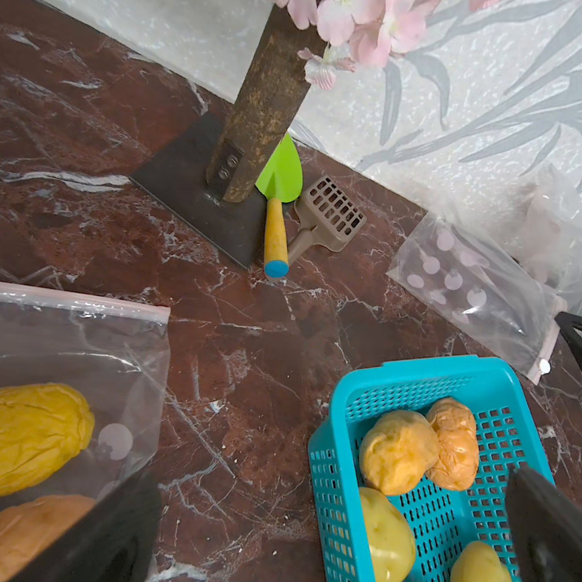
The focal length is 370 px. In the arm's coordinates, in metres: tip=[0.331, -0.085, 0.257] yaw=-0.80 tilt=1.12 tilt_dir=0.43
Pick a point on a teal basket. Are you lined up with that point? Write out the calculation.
Teal basket: pixel (449, 518)
Going straight down, the gripper lands at: (147, 508)
Error right in the image: about 0.321 m
Error up in the image: about -0.008 m
Image right, in the arm's axes = (cos(yaw), sin(yaw)) = (cos(-0.80), sin(-0.80)) = (0.697, -0.717)
Image up, in the arm's axes = (-sin(yaw), cos(yaw)) = (0.717, 0.697)
Move = error right * image right + error up * image up = 0.321 * (0.697, -0.717) + (-0.008) * (0.717, 0.697) = (0.218, -0.236) m
New position = tip + move = (0.331, -0.085) + (0.218, -0.236) = (0.549, -0.321) m
Distance to move = sqrt(0.218^2 + (-0.236)^2) = 0.321 m
Lined up (within 0.02 m)? 0.321 >= 0.02, so no
